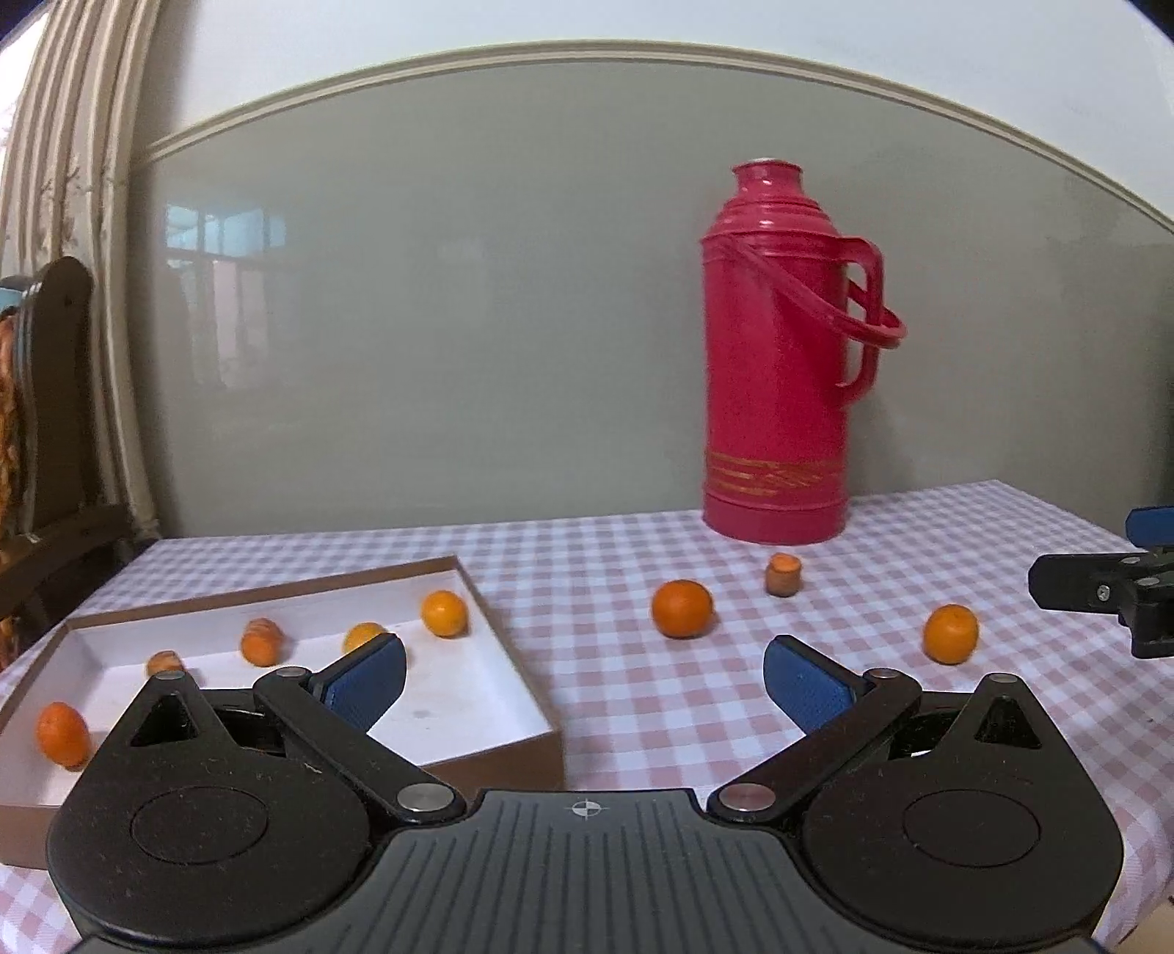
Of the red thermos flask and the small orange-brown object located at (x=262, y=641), the small orange-brown object is less tall.
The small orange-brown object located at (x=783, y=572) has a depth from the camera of 390 mm.
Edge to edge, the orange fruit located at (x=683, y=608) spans 41 mm.
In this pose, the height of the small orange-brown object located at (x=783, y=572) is 26 mm.
